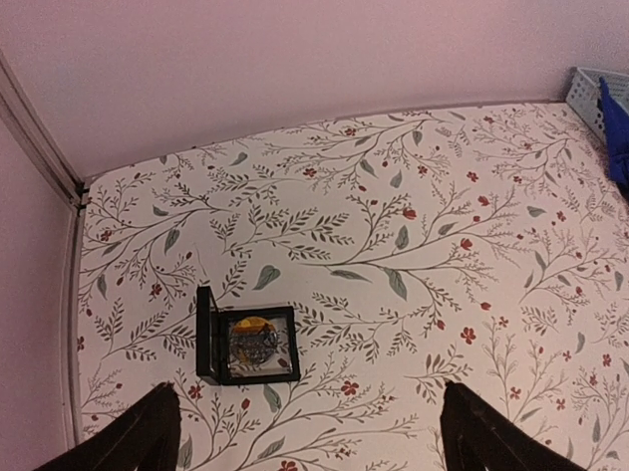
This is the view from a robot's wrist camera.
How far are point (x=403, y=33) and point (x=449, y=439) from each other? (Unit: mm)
I'd say 448 millimeters.
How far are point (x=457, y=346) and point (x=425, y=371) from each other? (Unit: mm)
I'd say 42 millimeters.
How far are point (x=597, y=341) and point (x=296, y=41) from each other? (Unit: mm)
I'd say 506 millimeters.
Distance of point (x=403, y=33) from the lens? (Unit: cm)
I'd say 38.2 centimeters.
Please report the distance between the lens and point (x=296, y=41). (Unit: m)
The camera is 0.360 meters from point (x=296, y=41).
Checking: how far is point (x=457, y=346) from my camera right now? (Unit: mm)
It's about 297 millimeters away.
